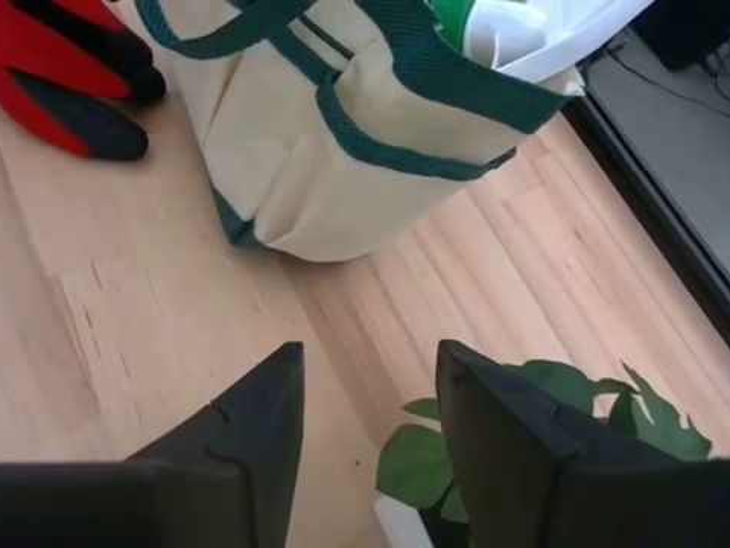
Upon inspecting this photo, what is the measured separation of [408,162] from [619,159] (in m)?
0.27

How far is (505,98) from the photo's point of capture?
17.3 cm

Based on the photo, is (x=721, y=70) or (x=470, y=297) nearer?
(x=470, y=297)

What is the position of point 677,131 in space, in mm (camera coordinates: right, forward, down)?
(1185, 1969, -542)

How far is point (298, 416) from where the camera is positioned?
0.304 feet

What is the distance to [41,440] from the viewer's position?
201 millimetres

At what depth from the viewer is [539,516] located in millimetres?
67

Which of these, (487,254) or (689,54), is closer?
(487,254)

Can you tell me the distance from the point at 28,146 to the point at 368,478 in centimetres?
24.6

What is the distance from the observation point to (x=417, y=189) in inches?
8.26

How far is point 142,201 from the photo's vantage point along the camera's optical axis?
0.26 meters

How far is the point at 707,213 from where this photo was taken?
72.34 inches

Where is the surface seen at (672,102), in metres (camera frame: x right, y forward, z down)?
(1.207, 2.033, -0.674)

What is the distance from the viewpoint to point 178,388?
0.751 ft

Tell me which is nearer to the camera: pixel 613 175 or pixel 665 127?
pixel 613 175

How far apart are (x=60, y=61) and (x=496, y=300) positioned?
0.901ft

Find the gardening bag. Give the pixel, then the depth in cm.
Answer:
(347, 130), 18.5 cm

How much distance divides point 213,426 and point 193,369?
18.2 cm
